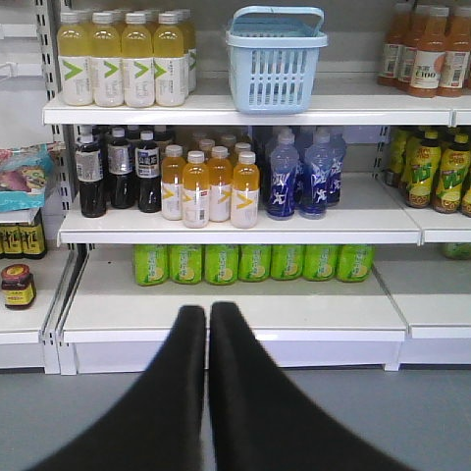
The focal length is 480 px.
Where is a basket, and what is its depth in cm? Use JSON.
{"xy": [273, 48], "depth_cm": 94.2}
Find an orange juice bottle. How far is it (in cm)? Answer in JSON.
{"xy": [430, 48], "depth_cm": 111.2}
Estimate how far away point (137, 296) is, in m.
1.364
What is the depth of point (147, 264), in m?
1.372
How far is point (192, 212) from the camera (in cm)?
116.3
